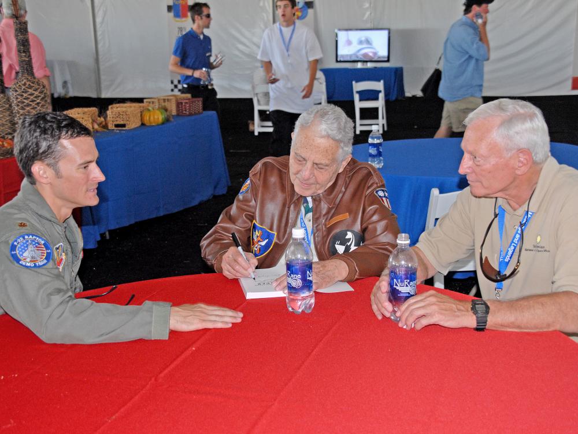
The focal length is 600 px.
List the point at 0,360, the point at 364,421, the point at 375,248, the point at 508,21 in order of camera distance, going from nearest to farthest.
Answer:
the point at 364,421
the point at 0,360
the point at 375,248
the point at 508,21

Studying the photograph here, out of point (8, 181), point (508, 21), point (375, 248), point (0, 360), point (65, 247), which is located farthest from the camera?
point (508, 21)

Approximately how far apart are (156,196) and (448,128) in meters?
2.66

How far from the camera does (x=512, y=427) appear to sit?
3.64 ft

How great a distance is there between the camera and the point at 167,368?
1331mm

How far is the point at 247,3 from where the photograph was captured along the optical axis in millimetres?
12984

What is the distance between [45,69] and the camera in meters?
4.90

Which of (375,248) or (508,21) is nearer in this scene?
(375,248)

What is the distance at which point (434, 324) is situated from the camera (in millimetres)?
1533

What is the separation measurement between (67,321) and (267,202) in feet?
2.93

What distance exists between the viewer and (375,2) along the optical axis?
1288cm

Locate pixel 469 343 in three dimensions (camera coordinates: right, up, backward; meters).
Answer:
(0.43, -0.30, -1.44)

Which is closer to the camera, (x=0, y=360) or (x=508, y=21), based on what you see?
(x=0, y=360)

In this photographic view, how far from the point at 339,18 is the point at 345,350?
12.6 metres

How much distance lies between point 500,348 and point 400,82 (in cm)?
1018

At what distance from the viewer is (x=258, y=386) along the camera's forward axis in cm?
125

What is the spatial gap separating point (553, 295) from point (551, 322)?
9cm

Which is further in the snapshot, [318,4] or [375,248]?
[318,4]

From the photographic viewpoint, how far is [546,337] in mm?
1463

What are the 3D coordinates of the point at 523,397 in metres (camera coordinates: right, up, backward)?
(0.47, -0.36, -1.21)

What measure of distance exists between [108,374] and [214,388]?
25 cm

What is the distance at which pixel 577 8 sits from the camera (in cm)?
1209

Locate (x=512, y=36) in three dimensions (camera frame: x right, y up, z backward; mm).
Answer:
(4689, 3769, -12500)
